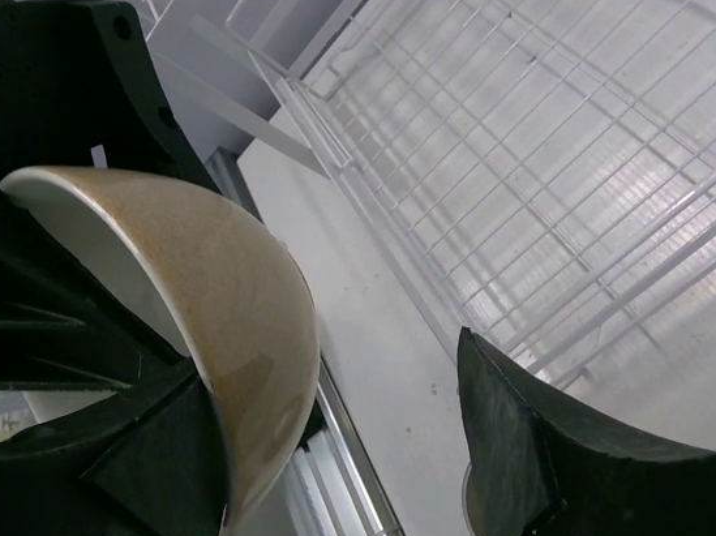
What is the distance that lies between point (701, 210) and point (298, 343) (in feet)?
0.981

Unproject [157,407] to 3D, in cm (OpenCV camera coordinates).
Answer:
(-3.5, 2.4, 8.8)

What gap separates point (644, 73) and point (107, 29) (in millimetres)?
350

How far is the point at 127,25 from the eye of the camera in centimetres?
18.3

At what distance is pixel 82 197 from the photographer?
11.3 centimetres

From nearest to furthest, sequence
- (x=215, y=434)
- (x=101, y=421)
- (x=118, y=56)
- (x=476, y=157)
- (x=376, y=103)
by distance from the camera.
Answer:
1. (x=101, y=421)
2. (x=215, y=434)
3. (x=118, y=56)
4. (x=476, y=157)
5. (x=376, y=103)

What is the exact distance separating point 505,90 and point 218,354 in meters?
0.393

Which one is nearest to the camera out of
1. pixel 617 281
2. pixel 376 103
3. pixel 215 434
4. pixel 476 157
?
pixel 215 434

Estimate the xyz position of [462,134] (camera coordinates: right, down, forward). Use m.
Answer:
(0.091, -0.116, 0.447)

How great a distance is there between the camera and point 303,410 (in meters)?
0.137

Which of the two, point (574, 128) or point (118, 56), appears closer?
point (118, 56)

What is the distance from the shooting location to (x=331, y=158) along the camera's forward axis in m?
0.416

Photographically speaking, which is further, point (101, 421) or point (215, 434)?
point (215, 434)

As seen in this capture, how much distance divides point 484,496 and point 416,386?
318mm

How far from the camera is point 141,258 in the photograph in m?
0.107

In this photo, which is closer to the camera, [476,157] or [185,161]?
[185,161]

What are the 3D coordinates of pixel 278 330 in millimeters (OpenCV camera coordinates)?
(-20, 16, 127)

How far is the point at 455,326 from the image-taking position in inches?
16.22

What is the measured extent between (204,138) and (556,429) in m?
0.656

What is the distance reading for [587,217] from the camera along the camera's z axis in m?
0.365

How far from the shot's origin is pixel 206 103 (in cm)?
33.7

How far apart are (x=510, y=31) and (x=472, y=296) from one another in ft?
0.764

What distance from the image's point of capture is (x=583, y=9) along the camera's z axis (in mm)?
402
